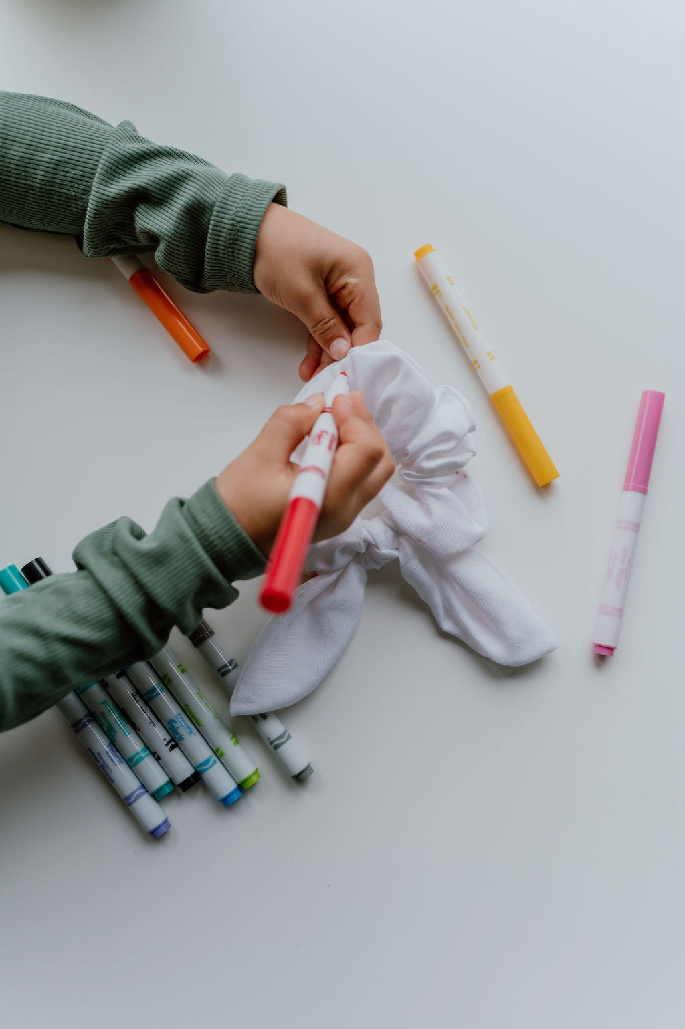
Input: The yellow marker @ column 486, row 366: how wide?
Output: 1.3 centimetres.
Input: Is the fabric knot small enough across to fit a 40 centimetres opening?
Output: Yes.
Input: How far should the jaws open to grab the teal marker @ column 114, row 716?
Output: 1.3 centimetres.
